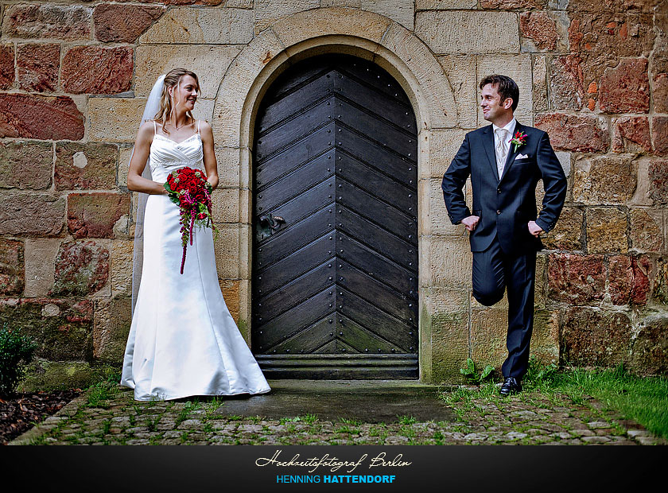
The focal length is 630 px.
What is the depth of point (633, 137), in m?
4.83
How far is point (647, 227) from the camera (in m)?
4.82
